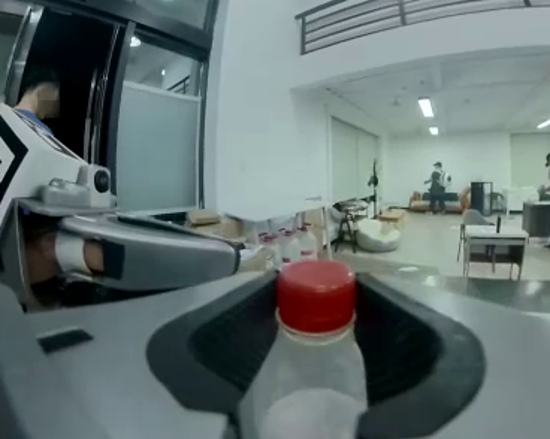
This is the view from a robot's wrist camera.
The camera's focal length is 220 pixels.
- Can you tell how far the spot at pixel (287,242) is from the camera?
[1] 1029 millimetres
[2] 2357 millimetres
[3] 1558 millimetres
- 2
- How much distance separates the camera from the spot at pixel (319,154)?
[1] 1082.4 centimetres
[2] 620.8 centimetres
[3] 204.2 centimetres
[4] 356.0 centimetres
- 4
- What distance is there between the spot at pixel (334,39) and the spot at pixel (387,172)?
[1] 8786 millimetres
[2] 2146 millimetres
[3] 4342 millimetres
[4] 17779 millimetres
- 3
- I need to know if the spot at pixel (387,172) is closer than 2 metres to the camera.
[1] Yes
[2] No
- 2
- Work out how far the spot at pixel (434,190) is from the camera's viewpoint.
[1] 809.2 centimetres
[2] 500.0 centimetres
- 2
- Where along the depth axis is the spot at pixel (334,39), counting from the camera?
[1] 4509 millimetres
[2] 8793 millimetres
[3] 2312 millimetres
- 3
